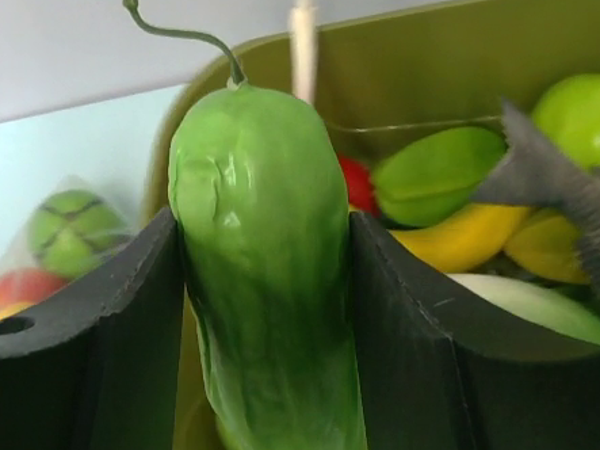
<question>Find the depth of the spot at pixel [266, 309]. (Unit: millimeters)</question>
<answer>approx. 123 mm</answer>
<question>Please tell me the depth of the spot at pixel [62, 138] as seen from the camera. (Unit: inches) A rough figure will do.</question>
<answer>approx. 23 in</answer>
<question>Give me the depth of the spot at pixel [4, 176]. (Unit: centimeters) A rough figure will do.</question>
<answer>approx. 64 cm</answer>
